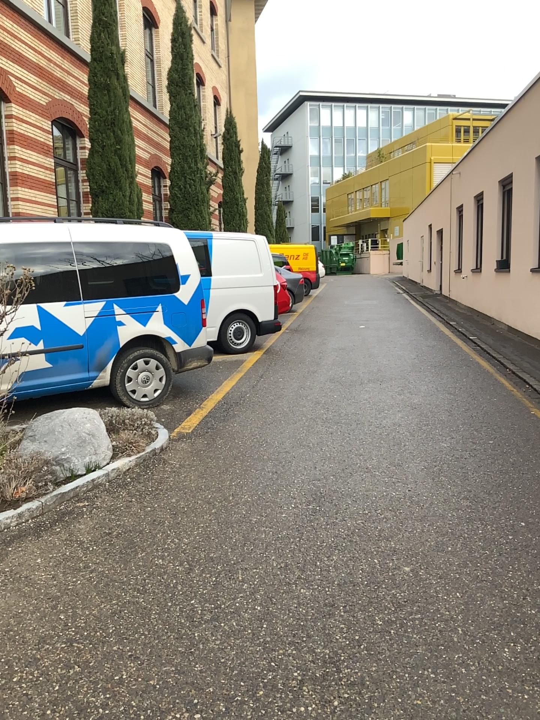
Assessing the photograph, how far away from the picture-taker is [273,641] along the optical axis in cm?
240

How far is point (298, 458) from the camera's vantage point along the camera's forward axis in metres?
4.48

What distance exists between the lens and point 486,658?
2.30 metres

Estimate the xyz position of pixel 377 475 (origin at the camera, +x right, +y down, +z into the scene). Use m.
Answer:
(0.75, 0.85, 4.13)

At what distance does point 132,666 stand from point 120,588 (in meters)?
0.56

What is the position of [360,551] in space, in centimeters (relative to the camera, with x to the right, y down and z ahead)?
(47, 104, 311)

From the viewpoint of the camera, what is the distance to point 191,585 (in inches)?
110

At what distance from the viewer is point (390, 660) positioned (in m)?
2.28

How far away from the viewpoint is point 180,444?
4.82 m

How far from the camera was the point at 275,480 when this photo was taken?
13.4 feet

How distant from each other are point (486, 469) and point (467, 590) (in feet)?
5.39

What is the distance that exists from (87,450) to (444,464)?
252 centimetres

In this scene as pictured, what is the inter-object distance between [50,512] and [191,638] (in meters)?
1.55

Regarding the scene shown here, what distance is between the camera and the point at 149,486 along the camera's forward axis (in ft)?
13.1

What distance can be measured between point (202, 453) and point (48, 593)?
1.98 m

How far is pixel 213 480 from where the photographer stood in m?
4.09

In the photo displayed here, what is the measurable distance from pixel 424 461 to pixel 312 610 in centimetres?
204

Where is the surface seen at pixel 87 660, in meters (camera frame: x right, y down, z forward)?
(-0.69, 1.18, 2.28)
